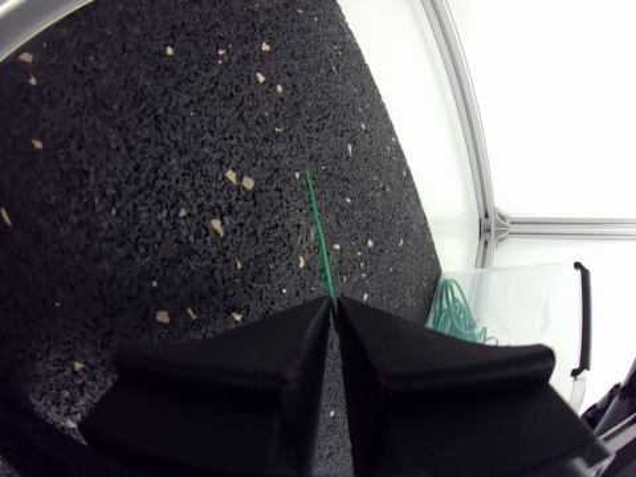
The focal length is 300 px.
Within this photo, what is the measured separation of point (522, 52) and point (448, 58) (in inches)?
6.02

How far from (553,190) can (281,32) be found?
728mm

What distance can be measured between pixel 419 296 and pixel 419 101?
0.213 m

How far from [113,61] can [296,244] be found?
11.1 centimetres

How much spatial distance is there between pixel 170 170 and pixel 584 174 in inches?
30.40

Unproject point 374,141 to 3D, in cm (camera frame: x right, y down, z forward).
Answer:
(3.9, -6.8, 20.2)

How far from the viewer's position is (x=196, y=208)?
0.332ft

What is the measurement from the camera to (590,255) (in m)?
0.528

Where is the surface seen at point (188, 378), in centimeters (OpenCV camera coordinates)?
(-1.9, 2.1, 3.9)

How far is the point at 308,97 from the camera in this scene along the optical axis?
0.145 m

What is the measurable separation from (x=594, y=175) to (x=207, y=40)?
0.772 meters

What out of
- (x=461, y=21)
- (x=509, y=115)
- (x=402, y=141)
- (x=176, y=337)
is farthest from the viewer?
(x=509, y=115)

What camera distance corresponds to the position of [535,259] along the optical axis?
0.620 meters

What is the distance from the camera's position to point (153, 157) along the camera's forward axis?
3.38 inches

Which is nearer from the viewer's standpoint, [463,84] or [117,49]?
[117,49]

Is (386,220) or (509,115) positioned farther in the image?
(509,115)

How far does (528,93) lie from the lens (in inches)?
17.14

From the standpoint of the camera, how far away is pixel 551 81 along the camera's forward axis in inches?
15.19

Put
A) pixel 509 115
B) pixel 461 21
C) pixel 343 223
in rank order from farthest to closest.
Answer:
pixel 509 115 > pixel 461 21 > pixel 343 223

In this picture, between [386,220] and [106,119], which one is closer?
[106,119]

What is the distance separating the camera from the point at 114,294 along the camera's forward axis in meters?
0.077

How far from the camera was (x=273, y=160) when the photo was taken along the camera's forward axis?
0.129 meters

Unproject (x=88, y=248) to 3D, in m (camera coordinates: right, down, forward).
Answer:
(-0.069, 0.004, 0.071)
